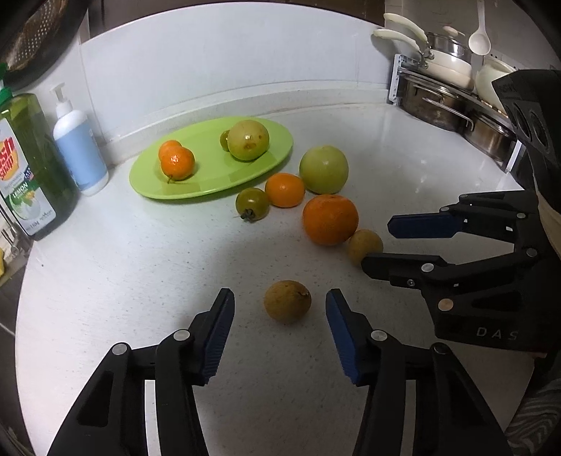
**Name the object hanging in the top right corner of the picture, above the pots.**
It is a white ladle or spoon.

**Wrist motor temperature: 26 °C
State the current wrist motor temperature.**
26 °C

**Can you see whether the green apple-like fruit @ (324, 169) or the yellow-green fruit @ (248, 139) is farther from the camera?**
the yellow-green fruit

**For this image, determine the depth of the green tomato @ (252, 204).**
18.0 cm

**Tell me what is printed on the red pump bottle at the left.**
The pump bottle at the left is not red; it is light blue and white.

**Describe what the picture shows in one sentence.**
Black robotic grippers reach over a white surface with several round fruits, some of them on a plate, with soap bottles on the left and metal pots at the back right.

